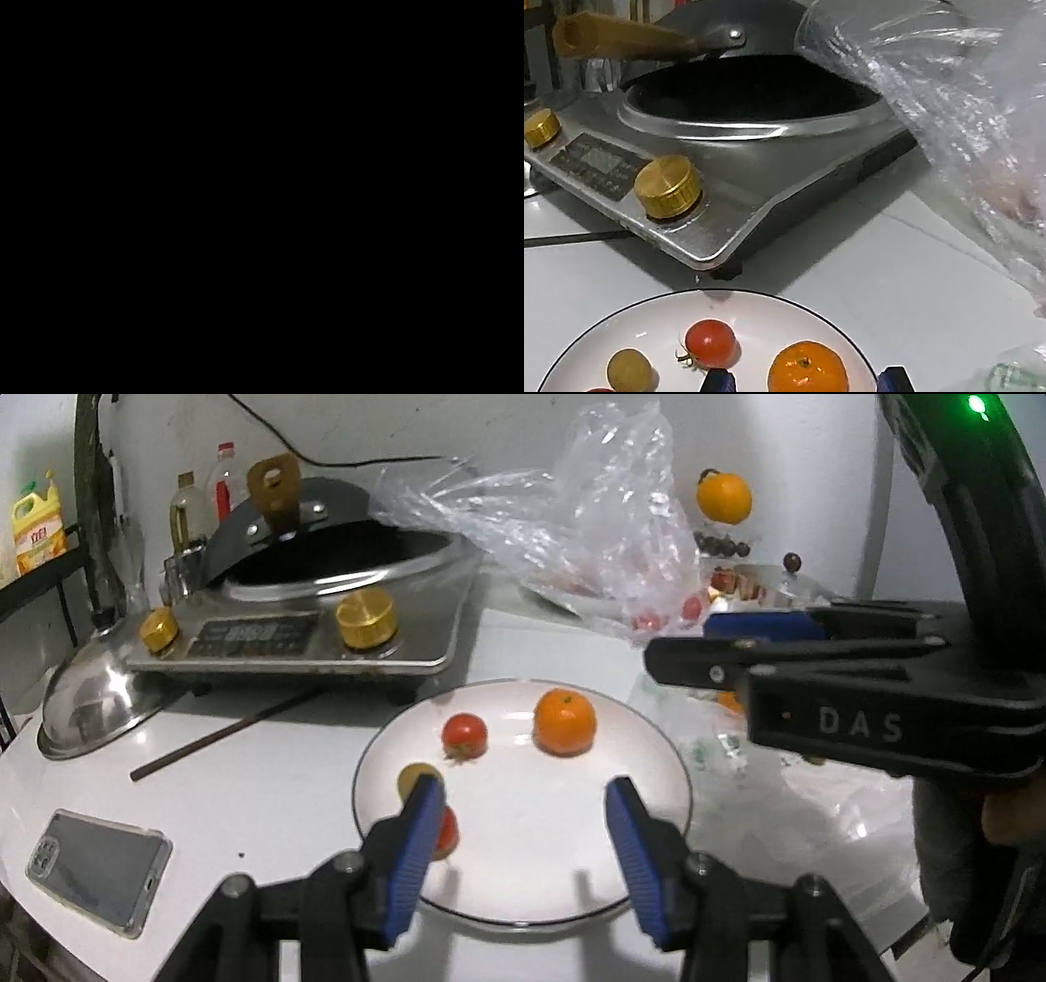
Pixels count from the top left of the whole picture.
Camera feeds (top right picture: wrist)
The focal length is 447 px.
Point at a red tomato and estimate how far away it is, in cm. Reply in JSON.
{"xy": [711, 341], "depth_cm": 23.8}
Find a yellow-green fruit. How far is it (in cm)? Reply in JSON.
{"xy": [629, 374], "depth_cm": 21.8}
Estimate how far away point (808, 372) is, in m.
0.208
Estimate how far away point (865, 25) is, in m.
0.403
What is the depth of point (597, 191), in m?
0.300
